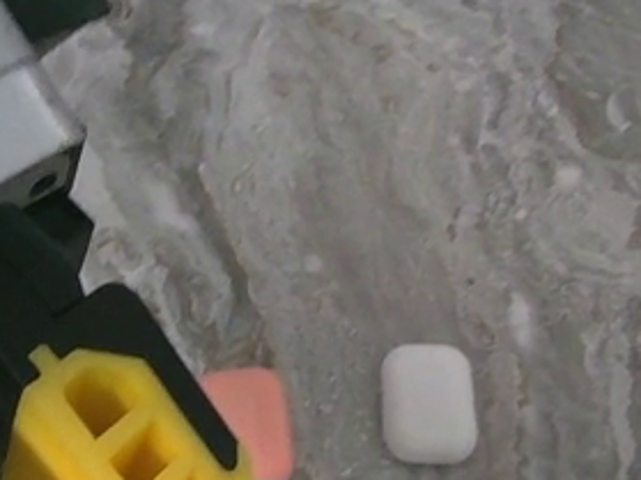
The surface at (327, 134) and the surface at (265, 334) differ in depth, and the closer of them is the surface at (265, 334).
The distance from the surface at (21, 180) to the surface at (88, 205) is 0.393 metres.
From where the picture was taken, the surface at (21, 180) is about 0.097 metres away.
